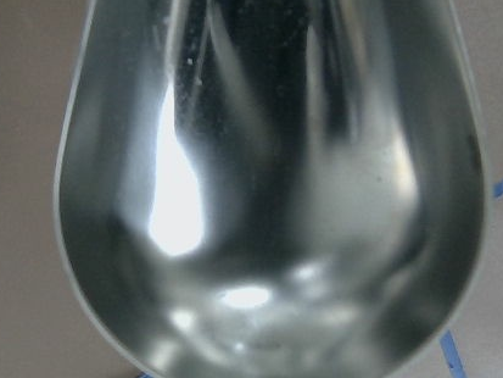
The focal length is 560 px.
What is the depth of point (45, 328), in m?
0.35
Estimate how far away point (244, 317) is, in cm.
11.8
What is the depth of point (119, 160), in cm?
13.0
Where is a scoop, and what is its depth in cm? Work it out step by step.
Position in the image: (270, 183)
Edge pixels: (61, 241), (480, 241)
Size in pixels = 480 - 61 = 419 px
Actual size ≈ 9.8 cm
Depth = focal length × actual size / size in pixels = 560 × 9.8 / 419 = 13.1 cm
